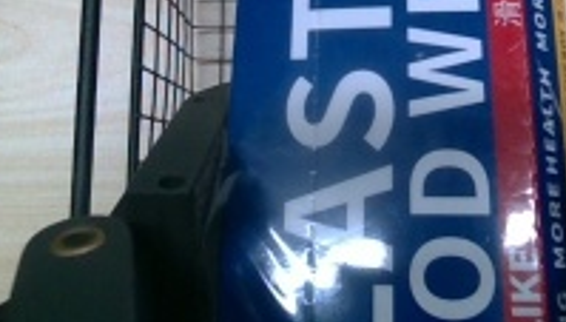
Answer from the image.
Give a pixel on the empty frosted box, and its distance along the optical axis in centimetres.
The camera can't see the empty frosted box from here.

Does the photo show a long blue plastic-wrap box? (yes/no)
yes

